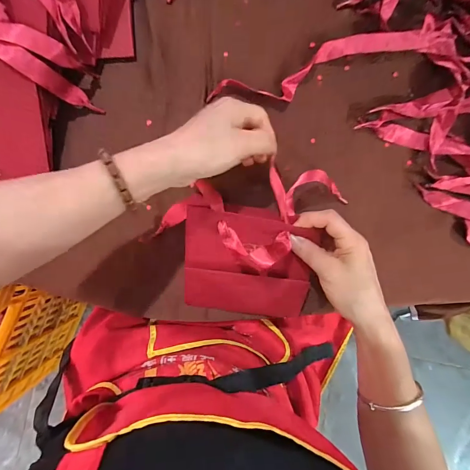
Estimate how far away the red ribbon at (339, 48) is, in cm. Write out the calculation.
Opposite edges: (208, 96), (454, 37)
Physical size ≈ 28.5 cm
Size in the image = √((454 − 208)² + (96 − 37)²) = 253 px
Focal length ≈ 310 px
Depth = focal length × physical size ÷ size in the image = 310 × 28.5 ÷ 253 = 34.9 cm
